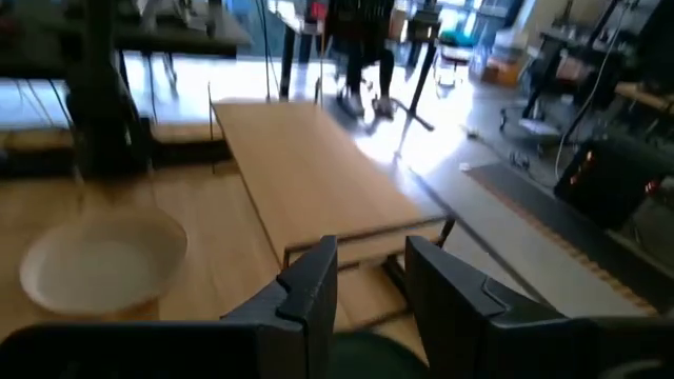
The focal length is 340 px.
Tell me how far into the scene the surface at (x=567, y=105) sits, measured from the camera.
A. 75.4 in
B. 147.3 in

B

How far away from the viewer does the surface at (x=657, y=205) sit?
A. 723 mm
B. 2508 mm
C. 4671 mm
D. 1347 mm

B

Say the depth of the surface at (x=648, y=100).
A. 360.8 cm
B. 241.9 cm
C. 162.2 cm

B

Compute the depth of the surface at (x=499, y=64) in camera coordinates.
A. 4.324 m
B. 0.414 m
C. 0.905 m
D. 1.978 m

A

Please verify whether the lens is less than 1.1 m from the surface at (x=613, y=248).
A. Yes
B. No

B

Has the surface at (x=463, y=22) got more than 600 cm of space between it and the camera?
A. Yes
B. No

B

